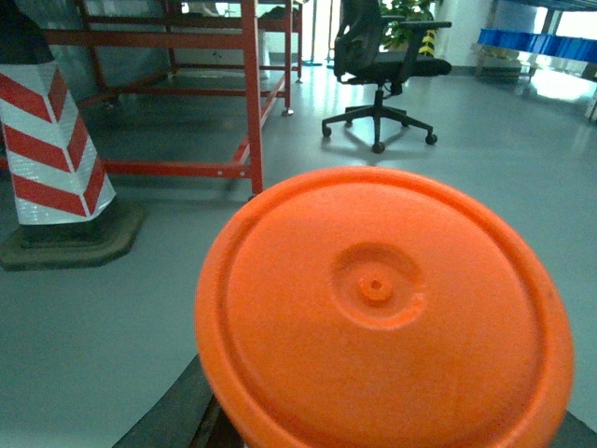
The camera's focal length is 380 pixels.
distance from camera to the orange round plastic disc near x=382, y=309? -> about 0.065 meters
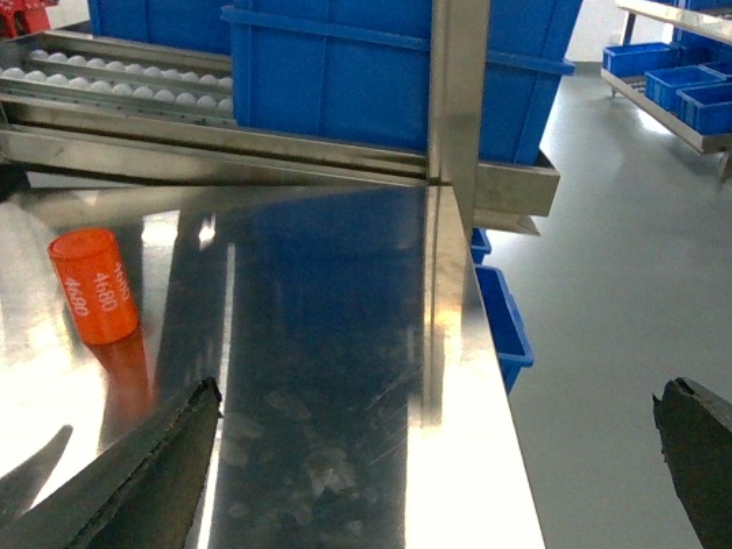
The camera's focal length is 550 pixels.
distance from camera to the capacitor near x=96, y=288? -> about 0.426 meters
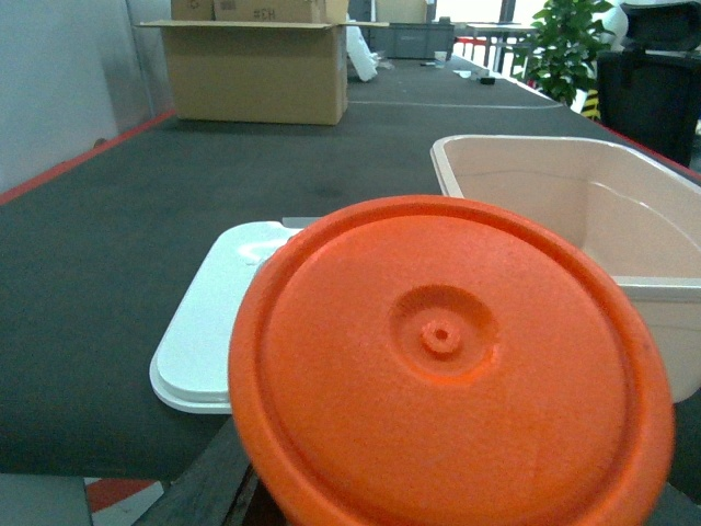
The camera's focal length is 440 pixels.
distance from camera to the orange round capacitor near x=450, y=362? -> about 0.066 meters
